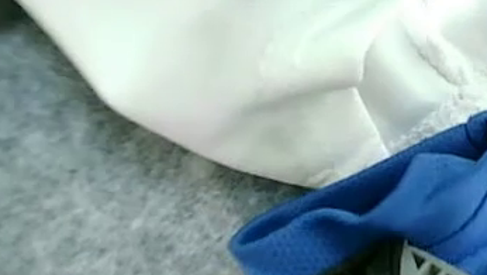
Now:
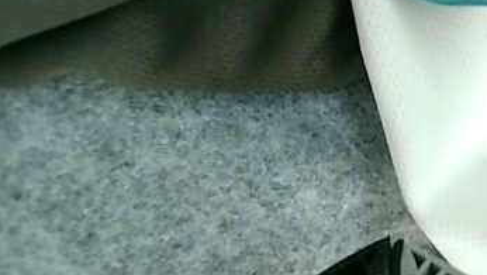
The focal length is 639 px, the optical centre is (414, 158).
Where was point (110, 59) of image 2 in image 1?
out of view
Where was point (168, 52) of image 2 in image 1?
out of view
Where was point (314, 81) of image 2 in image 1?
out of view
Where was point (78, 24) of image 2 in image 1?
out of view
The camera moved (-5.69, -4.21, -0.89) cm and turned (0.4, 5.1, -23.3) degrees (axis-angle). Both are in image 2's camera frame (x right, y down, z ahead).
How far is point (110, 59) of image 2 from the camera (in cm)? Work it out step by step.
Same point in image 1: out of view, so can't triangulate
Depth ≈ 11.6 cm
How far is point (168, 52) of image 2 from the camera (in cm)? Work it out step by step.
Same point in image 1: out of view, so can't triangulate
Depth ≈ 11.8 cm
